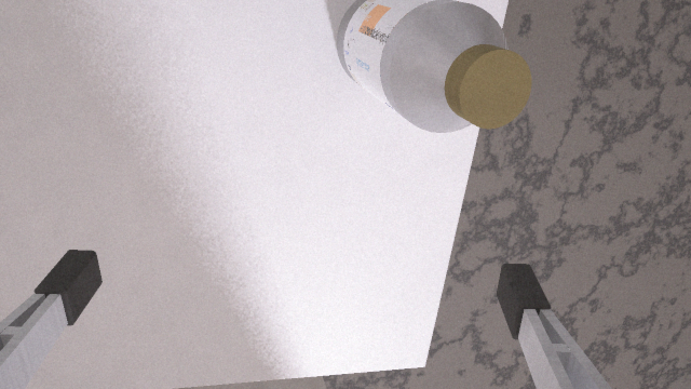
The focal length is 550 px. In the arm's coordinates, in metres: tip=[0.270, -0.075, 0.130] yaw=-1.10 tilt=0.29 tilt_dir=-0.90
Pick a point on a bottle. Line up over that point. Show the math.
Bottle: at (434, 63)
Where the gripper would land: (226, 82)
Error right in the picture ~ 0.074 m
Error up in the picture ~ 0.028 m
Picture right, in the arm's axes = (cos(yaw), sin(yaw)) = (cos(-1.10), sin(-1.10)) = (0.454, -0.891)
Picture up, in the arm's axes = (-sin(yaw), cos(yaw)) = (0.891, 0.454)
Move = error right * picture right + error up * picture up = 0.074 * (0.454, -0.891) + 0.028 * (0.891, 0.454) = (0.059, -0.053) m
New position = tip + move = (0.270, -0.075) + (0.059, -0.053) = (0.329, -0.128) m
Length of the move = sqrt(0.059**2 + (-0.053)**2) = 0.079 m
Lined up to begin with (within 0.02 m)? 0.079 >= 0.02, so no
